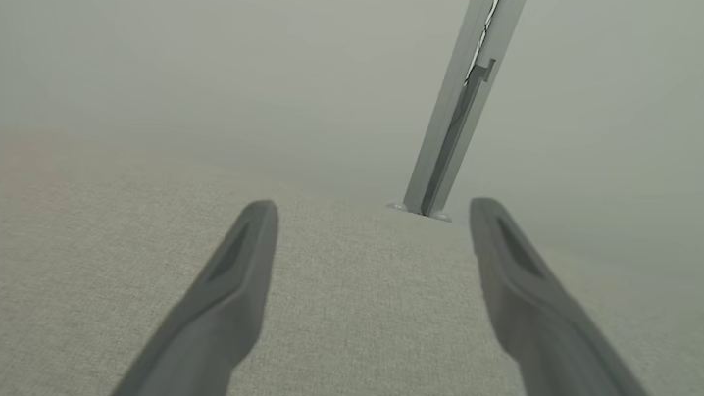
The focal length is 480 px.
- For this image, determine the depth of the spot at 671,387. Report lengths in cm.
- About 31.5 cm.
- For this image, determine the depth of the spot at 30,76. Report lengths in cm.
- About 69.2 cm.
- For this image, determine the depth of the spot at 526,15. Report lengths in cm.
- About 60.9 cm.
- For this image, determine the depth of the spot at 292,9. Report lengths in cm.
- About 61.6 cm.
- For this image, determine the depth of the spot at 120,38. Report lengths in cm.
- About 65.4 cm.
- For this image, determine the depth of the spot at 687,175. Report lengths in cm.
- About 68.5 cm.
